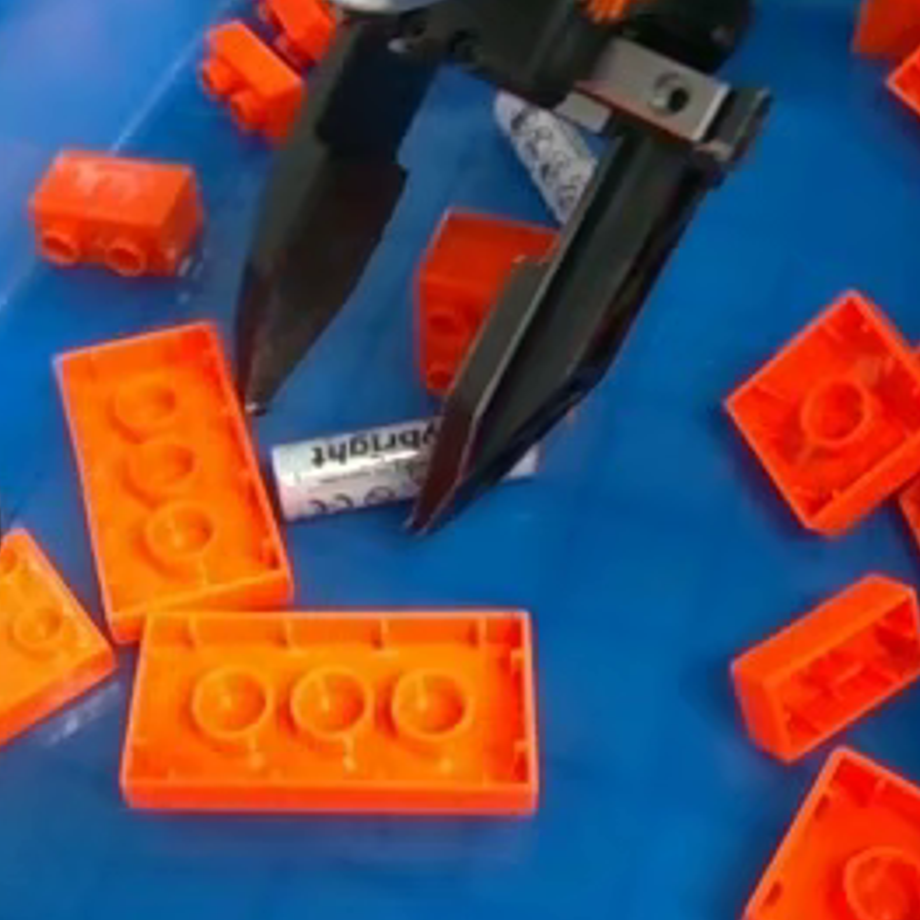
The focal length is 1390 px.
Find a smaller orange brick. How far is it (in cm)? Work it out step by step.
Position in the image: (858, 645)
Endpoints: (746, 722), (919, 609)
Size in pixels = sqrt((919 - 746)**2 + (722 - 609)**2) = 207 px
Real size ~ 3.2 cm
Distance = focal length * real size / size in pixels = 1390 * 3.2 / 207 = 21.5 cm
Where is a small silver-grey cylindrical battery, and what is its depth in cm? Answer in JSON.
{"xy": [348, 470], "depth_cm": 23.5}
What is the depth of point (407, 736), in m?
0.20
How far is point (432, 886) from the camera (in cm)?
19.9
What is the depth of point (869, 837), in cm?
18.9
